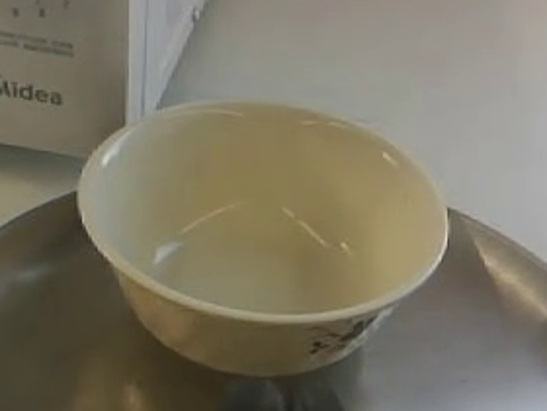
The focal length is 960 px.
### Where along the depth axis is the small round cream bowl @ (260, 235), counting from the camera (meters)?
about 0.405 m

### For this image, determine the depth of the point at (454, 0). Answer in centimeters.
about 64.9 cm

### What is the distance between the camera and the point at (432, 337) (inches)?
about 14.6 in

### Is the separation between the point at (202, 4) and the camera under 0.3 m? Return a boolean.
false

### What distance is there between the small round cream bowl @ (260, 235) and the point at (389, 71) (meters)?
about 0.192 m

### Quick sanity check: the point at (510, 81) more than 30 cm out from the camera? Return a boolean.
true

